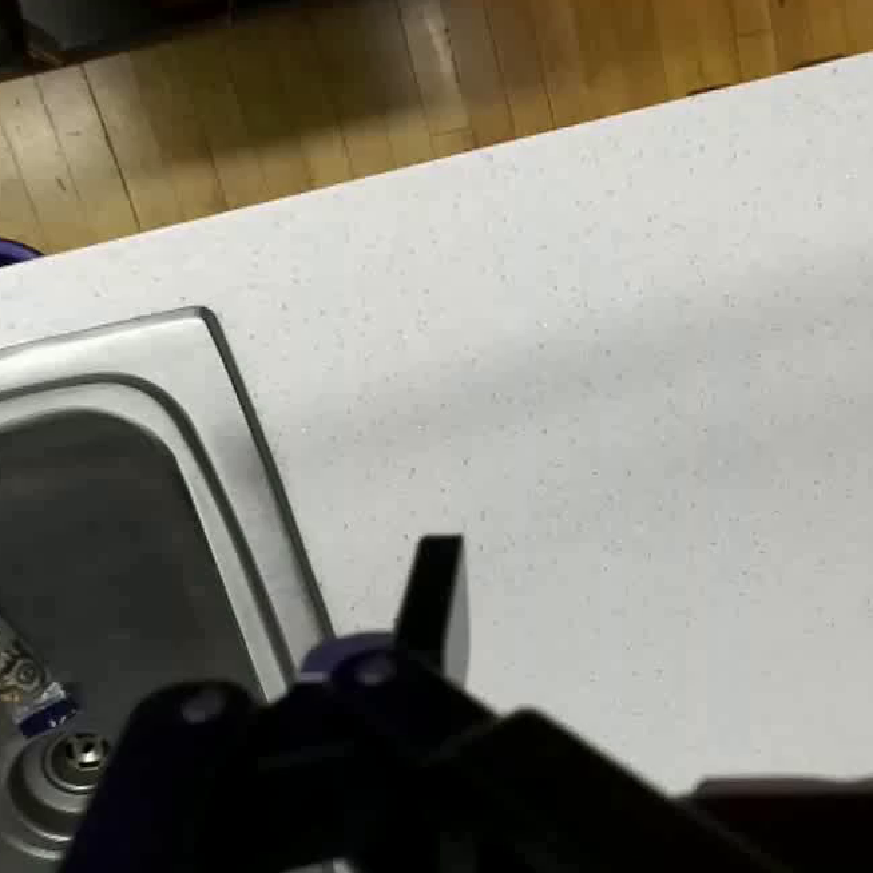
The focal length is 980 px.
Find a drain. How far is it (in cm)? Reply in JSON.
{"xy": [51, 766], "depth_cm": 73.7}
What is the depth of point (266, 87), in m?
1.287
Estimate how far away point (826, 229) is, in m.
0.595
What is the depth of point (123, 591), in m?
0.682
